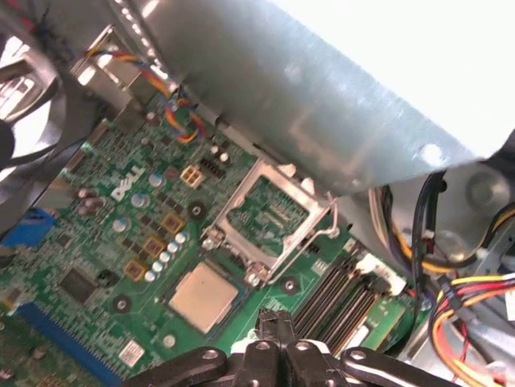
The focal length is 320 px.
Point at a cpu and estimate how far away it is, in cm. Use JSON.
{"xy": [202, 296], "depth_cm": 19.3}
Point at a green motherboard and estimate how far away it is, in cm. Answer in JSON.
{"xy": [97, 243], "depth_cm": 20.2}
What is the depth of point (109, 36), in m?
0.17
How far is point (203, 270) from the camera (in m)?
0.19
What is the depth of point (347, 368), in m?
0.10
